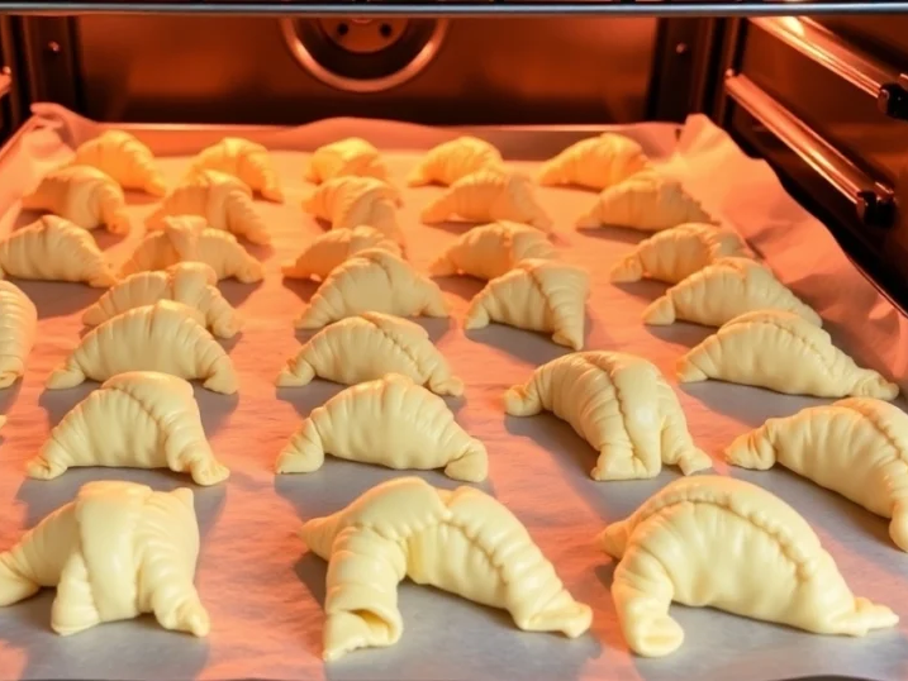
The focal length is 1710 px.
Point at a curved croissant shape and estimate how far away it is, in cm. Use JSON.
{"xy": [726, 566], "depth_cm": 52.2}
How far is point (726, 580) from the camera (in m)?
0.52
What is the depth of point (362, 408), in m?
0.59
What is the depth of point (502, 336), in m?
0.69
